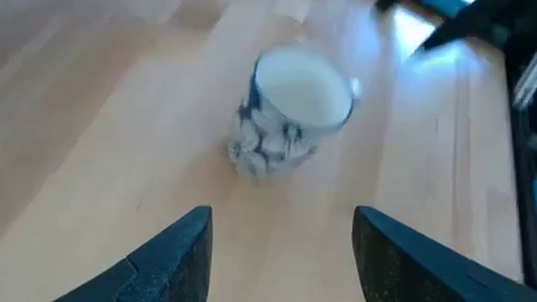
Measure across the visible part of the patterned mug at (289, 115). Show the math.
Real size ≈ 7.4 cm
Edge pixels: (246, 99), (333, 132)
Size in the image = √((333 − 246)² + (132 − 99)²) = 93 px
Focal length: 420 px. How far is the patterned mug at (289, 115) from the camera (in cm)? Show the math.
Distance = focal length × real size ÷ size in the image = 420 × 7.4 ÷ 93 = 33.4 cm
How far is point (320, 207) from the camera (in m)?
0.412
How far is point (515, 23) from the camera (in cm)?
29.3
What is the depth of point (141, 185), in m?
0.359
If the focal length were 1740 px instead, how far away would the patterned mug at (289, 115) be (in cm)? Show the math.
Distance = focal length × real size ÷ size in the image = 1740 × 7.4 ÷ 93 = 138.5 cm
